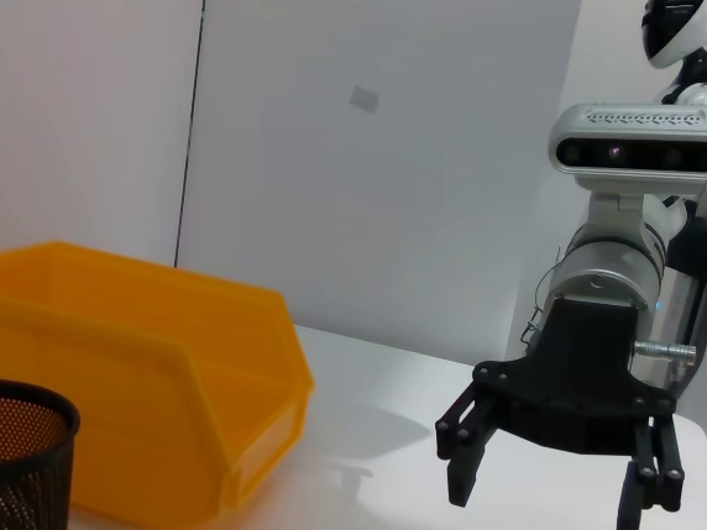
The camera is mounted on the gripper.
- What's the range from the camera to the pen holder at <0, 471>, in centimeters? Return JSON.
- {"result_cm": 27.9}
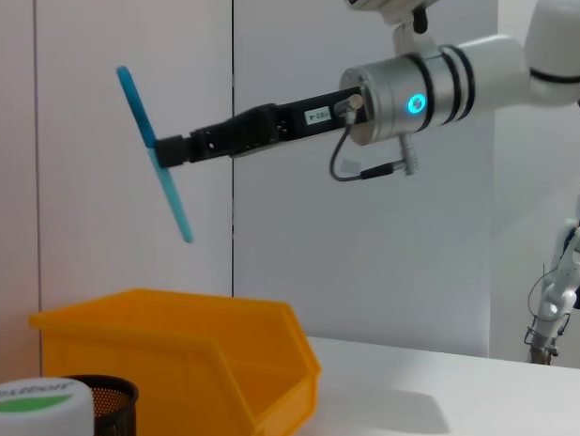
- What's the range from the camera to the yellow bin at <171, 352>, in centimeters? Return JSON.
- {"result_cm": 43.5}
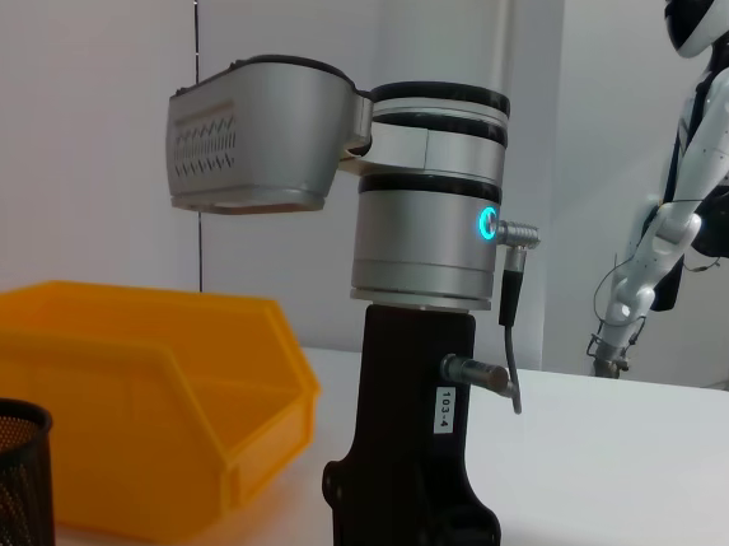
- What's the range from the camera to the orange bin at <134, 395>, in centimeters? Return JSON.
- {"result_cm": 41.4}
